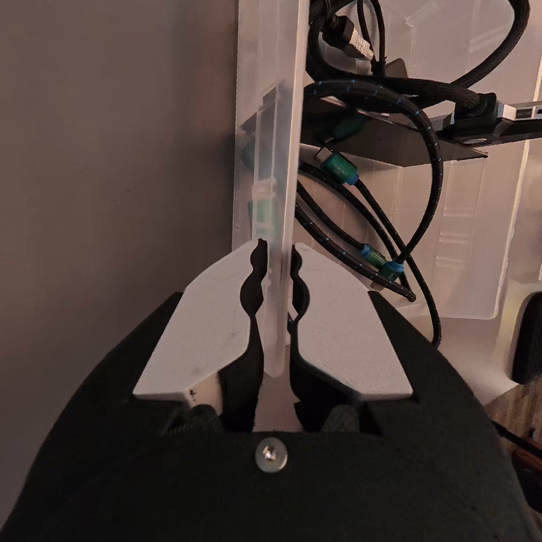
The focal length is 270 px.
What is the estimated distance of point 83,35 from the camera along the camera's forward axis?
151 mm

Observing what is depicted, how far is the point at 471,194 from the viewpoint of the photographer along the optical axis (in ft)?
0.808

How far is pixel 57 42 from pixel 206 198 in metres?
0.109

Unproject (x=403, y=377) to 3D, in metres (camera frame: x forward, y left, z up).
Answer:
(0.067, -0.032, -0.026)

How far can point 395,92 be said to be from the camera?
131 mm

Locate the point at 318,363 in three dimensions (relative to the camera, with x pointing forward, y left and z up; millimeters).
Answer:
(71, -12, -24)

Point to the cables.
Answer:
(437, 184)

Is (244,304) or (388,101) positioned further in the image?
(388,101)

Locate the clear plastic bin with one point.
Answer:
[271, 113]

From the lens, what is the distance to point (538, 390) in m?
2.679

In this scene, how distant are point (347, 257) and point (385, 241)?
0.319 ft

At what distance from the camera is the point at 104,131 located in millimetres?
163

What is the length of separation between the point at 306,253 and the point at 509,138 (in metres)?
0.163

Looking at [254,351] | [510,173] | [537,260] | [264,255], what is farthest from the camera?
[537,260]

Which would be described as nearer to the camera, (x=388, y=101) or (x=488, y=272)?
(x=388, y=101)

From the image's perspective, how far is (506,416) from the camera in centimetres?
240.4

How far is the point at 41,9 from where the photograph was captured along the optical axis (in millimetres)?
141

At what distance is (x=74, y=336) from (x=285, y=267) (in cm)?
14.3

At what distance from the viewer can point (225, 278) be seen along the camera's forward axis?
10.2cm
